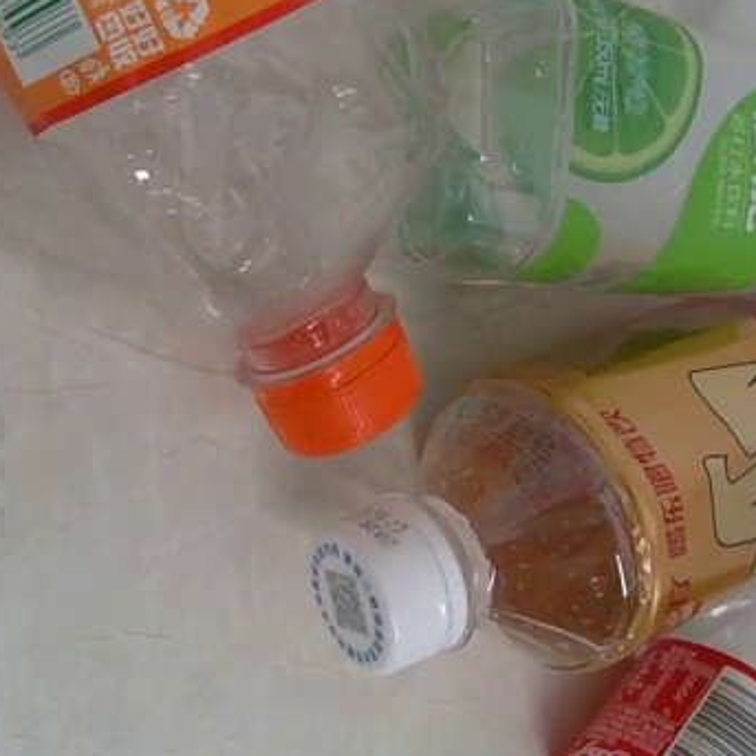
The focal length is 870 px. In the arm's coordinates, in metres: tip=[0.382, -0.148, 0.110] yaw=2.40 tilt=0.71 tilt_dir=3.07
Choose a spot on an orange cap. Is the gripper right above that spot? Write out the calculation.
Orange cap: pixel (336, 406)
Going straight down, the gripper lands at: (70, 533)
Offset right in the image ≈ 0.034 m
Offset up in the image ≈ 0.025 m
Image right, in the arm's axes = (cos(yaw), sin(yaw)) = (cos(2.40), sin(2.40)) = (-0.737, 0.675)
Image up, in the arm's axes = (-sin(yaw), cos(yaw)) = (-0.675, -0.737)
Move = offset right · image right + offset up · image up = 0.034 · (-0.737, 0.675) + 0.025 · (-0.675, -0.737) = (-0.042, 0.005) m
New position = tip + move = (0.382, -0.148) + (-0.042, 0.005) = (0.340, -0.143) m
Distance to move = √((-0.042)² + 0.005²) = 0.042 m
Lined up (within 0.02 m)? 0.042 ≥ 0.02, so no
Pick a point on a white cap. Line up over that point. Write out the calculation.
White cap: pixel (386, 576)
Going straight down, the gripper lands at: (70, 533)
Offset right in the image ≈ 0.041 m
Offset up in the image ≈ -0.005 m
Image right, in the arm's axes = (cos(yaw), sin(yaw)) = (cos(2.40), sin(2.40)) = (-0.737, 0.675)
Image up, in the arm's axes = (-sin(yaw), cos(yaw)) = (-0.675, -0.737)
Move = offset right · image right + offset up · image up = 0.041 · (-0.737, 0.675) + (-0.005) · (-0.675, -0.737) = (-0.027, 0.031) m
New position = tip + move = (0.382, -0.148) + (-0.027, 0.031) = (0.355, -0.117) m
Distance to move = √((-0.027)² + 0.031²) = 0.041 m
Lined up to begin with (within 0.02 m)? 0.041 ≥ 0.02, so no
